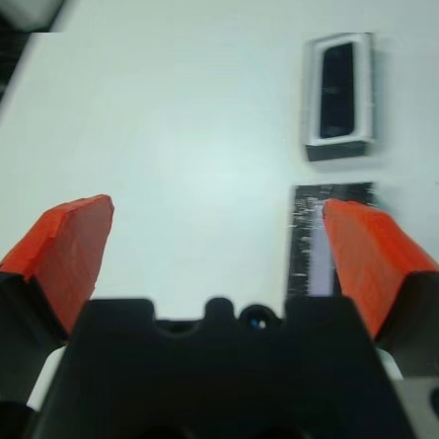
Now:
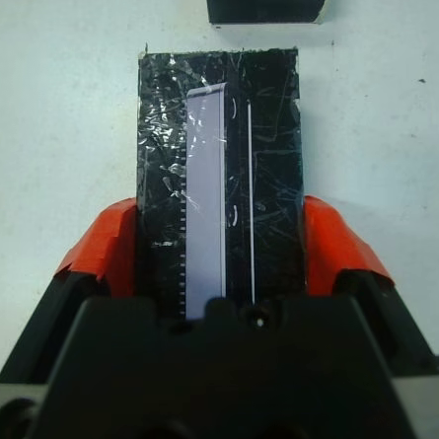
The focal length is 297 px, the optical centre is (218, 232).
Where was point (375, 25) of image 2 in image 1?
[406, 153]
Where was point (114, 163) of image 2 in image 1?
[251, 236]
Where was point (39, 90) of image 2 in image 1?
[214, 199]
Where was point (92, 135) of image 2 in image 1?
[240, 222]
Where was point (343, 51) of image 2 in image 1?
[385, 170]
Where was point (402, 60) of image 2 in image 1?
[424, 173]
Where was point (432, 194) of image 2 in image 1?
out of view
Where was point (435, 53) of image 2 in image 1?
out of view
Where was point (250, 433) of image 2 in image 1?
on the gripper
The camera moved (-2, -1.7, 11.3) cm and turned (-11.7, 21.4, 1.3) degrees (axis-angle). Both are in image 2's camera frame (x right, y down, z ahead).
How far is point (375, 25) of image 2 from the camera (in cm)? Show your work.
Match in image 1: (406, 153)
Lens distortion: small
Without the rotation = (406, 153) rotated by (11.7, -21.4, -1.3) degrees = (281, 97)
Parallax in x = 281 - 375 = -94 px
Pixels from centre = 281 - 218 = 63 px
Depth = (focal length * move right - pixels from centre * move ahead) / parallax = (297 * (-2) - 63 * 11.3) / (-94) = (-594 - 711.9) / (-94) = -1305.9 / (-94) = 13.9 cm
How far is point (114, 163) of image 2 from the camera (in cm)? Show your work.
Match in image 1: (251, 236)
Lens distortion: small
Without the rotation = (251, 236) rotated by (11.7, -21.4, -1.3) degrees = (137, 174)
Parallax in x = 137 - 114 = 23 px
Pixels from centre = 137 - 218 = -81 px
Depth = (focal length * move right - pixels from centre * move ahead) / parallax = (297 * (-2) - (-81) * 11.3) / 23 = (-594 - (-915.3)) / 23 = 321.3 / 23 = 14.0 cm
